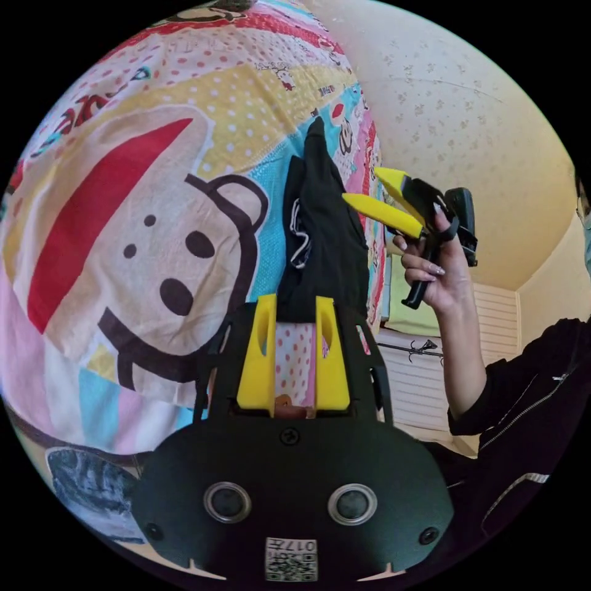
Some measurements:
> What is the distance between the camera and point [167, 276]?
8.7 centimetres.
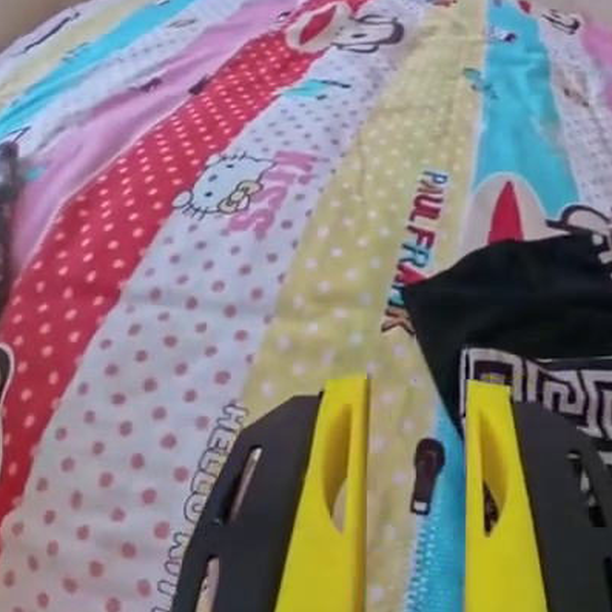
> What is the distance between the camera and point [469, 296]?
27.8 centimetres.
